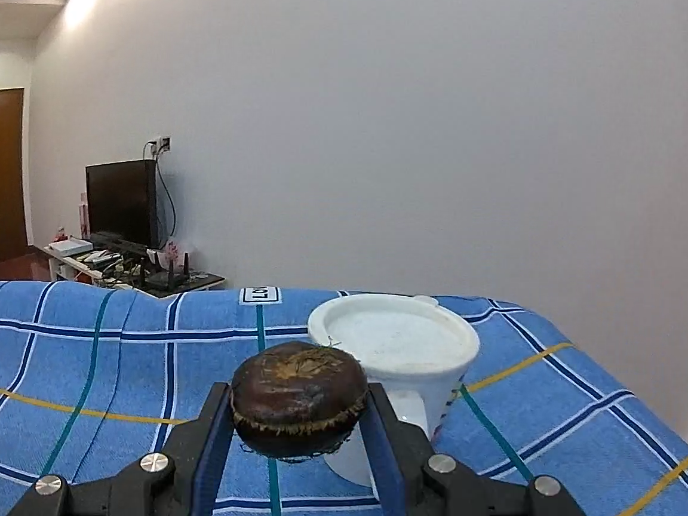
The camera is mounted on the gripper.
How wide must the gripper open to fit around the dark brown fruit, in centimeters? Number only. 4.0
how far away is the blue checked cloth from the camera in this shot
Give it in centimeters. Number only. 29.2
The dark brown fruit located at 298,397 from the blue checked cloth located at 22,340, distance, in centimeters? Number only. 33.5
